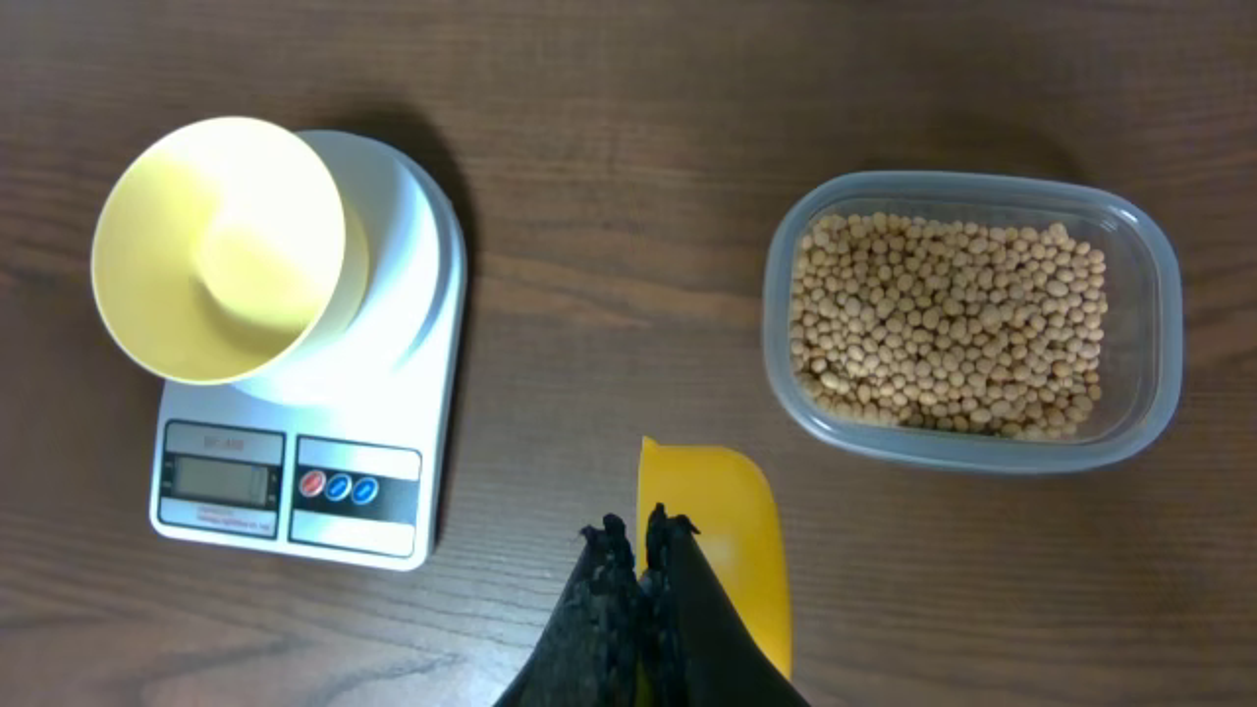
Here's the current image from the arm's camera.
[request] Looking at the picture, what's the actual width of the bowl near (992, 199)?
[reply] 16.0 cm
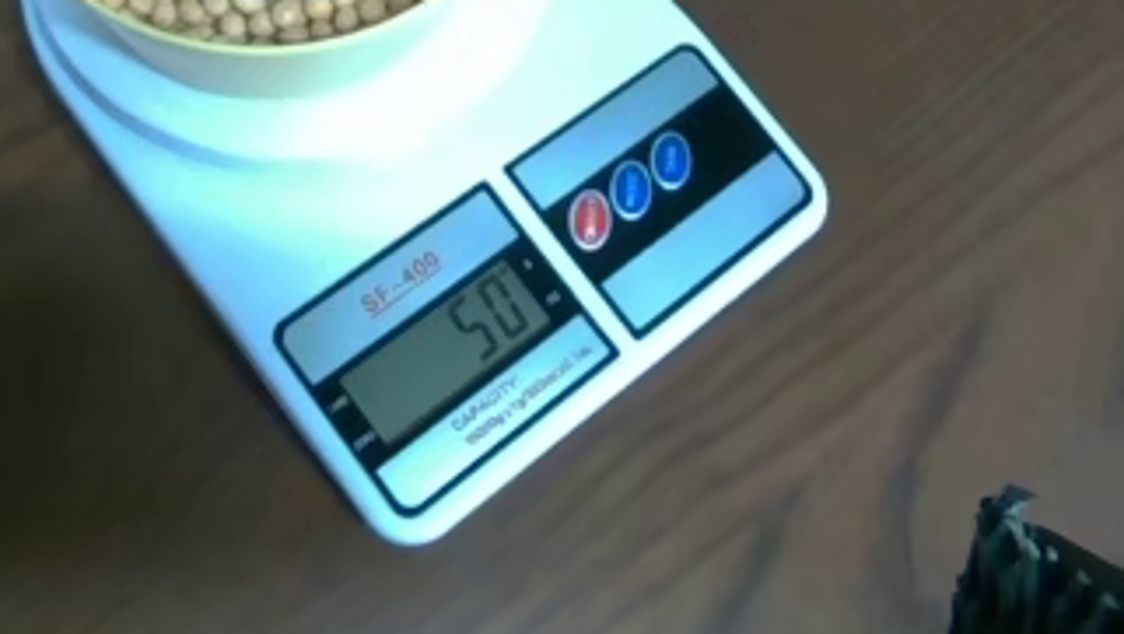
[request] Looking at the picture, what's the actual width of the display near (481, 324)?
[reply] 2.0 cm
